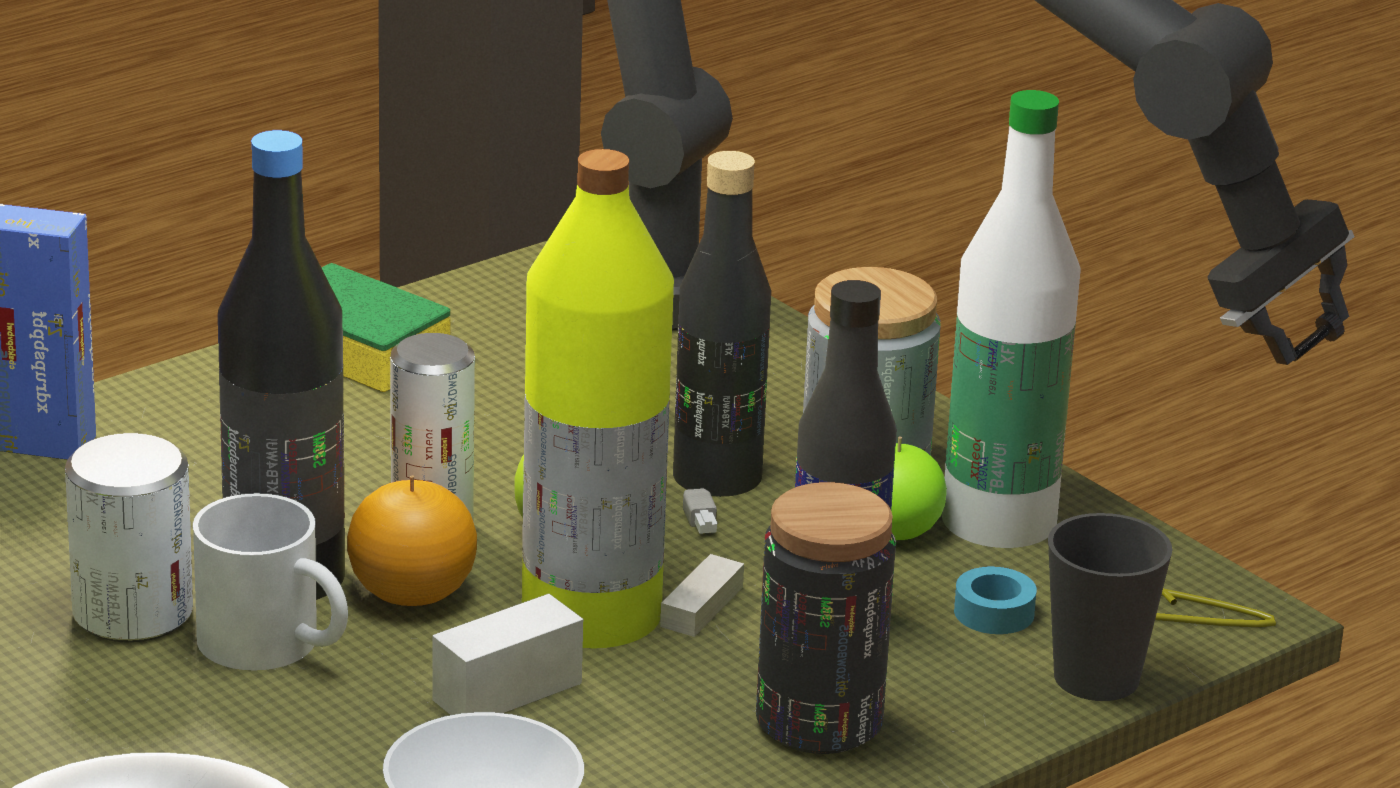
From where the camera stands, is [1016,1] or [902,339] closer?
[902,339]

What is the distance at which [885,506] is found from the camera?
2.195 m

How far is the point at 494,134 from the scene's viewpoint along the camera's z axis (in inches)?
155.76

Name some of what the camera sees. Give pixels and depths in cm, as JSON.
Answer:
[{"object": "jar", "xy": [825, 618], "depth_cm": 217.8}, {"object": "bottle", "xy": [1013, 348], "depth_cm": 238.0}]

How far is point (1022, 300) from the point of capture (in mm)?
2364

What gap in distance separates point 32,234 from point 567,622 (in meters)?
0.458

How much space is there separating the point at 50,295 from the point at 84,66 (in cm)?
275.6

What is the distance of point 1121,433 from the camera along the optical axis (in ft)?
14.205

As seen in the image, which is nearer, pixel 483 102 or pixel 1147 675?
pixel 1147 675

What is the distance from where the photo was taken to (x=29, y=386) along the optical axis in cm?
248.5

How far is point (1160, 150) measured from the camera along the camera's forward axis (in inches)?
198.00

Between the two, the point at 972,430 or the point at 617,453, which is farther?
the point at 972,430

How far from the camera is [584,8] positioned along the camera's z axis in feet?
17.588

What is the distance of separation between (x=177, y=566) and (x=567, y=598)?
0.239 m

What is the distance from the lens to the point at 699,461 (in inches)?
97.85

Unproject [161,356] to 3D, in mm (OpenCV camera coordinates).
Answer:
(-631, -44, 4411)

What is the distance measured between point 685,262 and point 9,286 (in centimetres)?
50.5

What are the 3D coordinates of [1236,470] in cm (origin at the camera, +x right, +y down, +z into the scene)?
(60.7, 8.7, 426.2)
